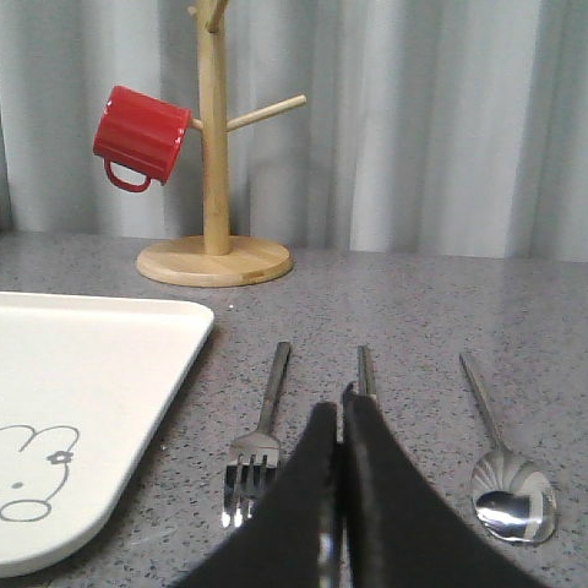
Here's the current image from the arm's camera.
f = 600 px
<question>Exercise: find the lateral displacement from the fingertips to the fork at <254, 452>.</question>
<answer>left by 41 millimeters</answer>
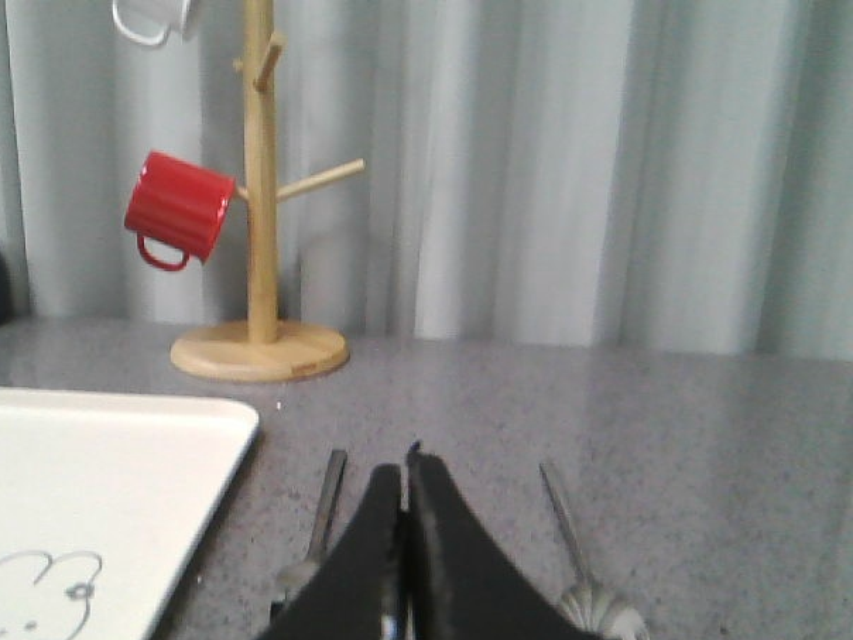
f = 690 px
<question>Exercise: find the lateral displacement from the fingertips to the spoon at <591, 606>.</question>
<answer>right by 78 millimeters</answer>
